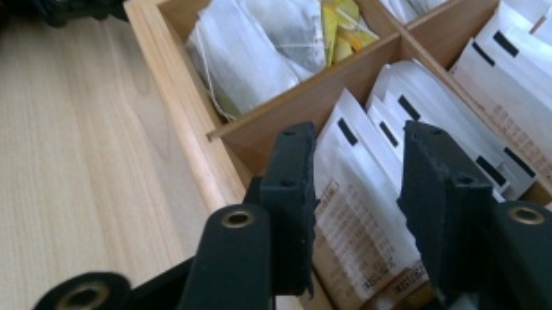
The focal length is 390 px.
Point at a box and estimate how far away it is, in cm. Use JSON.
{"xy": [226, 147], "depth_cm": 12.2}
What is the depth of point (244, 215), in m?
0.07
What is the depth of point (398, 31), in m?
0.13
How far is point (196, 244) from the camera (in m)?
0.18
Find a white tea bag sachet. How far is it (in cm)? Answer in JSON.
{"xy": [366, 249], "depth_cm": 11.6}
